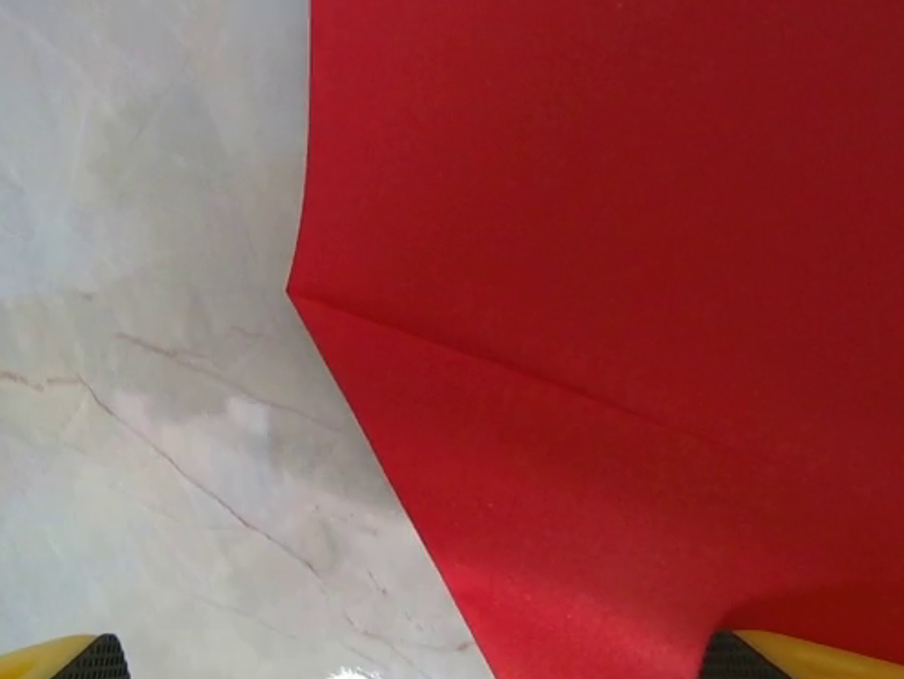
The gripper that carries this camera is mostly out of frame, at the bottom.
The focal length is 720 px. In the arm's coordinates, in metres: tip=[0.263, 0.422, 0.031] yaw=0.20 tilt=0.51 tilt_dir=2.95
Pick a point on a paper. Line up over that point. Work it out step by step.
Paper: pixel (650, 233)
Spot straight below the gripper: (470, 601)
Offset right in the picture ≈ 0.022 m
Offset up in the picture ≈ 0.055 m
Picture right, in the arm's axes = (cos(yaw), sin(yaw)) = (cos(0.20), sin(0.20)) = (0.980, 0.199)
Picture up, in the arm's axes = (-sin(yaw), cos(yaw)) = (-0.199, 0.980)
Move = offset right * picture right + offset up * picture up = 0.022 * (0.980, 0.199) + 0.055 * (-0.199, 0.980) = (0.011, 0.058) m
New position = tip + move = (0.263, 0.422) + (0.011, 0.058) = (0.274, 0.480) m
Length of the move = sqrt(0.011^2 + 0.058^2) = 0.059 m
Already lined up (within 0.02 m)? 0.059 >= 0.02, so no
